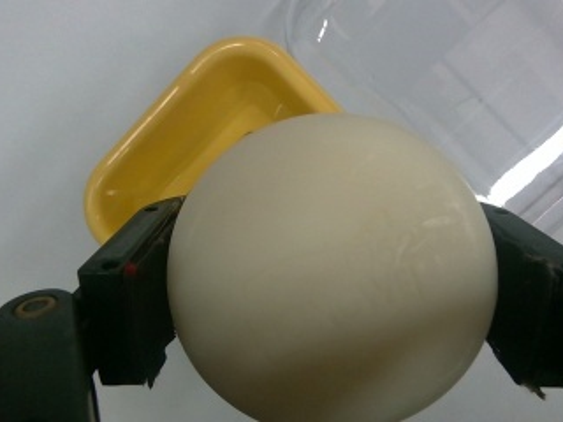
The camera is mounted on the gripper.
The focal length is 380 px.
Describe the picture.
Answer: A dark gripper holds a large cream-white ball above a pale surface, with a yellow tray and a clear plastic container behind it.
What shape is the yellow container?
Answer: Rectangular with rounded corners
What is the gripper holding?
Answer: It is holding a smooth, cream-white round object between its jaws.
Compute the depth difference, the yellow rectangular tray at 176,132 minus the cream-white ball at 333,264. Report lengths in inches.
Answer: Around 3.0 in
